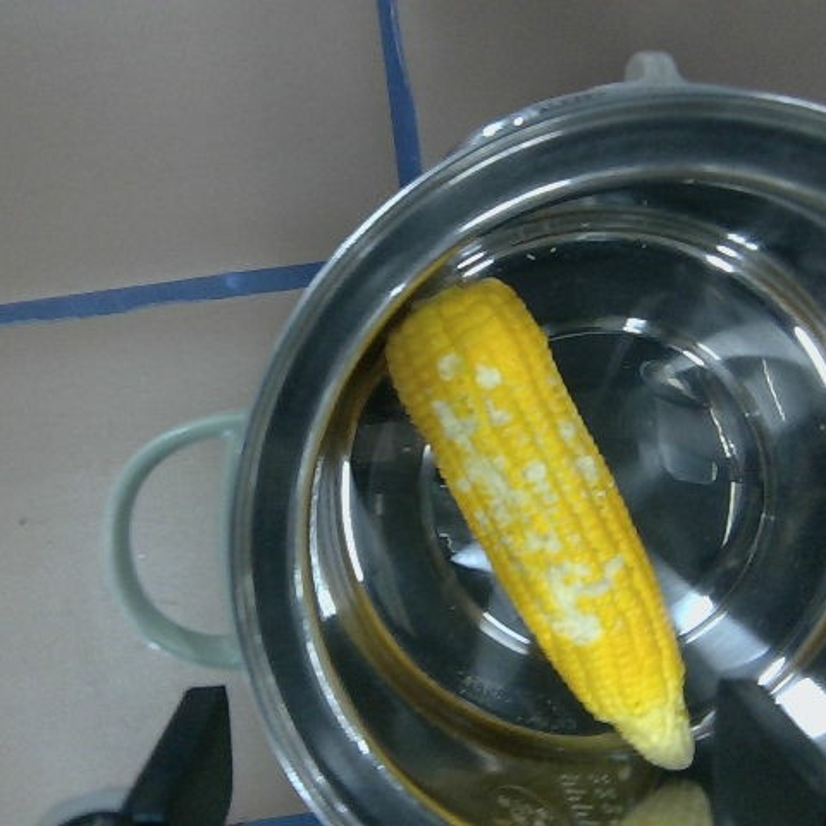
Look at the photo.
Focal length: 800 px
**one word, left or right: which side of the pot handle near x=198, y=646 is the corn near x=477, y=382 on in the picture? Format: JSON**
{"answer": "right"}

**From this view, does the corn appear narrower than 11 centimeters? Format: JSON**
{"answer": true}

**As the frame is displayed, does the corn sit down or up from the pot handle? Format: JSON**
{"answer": "up"}

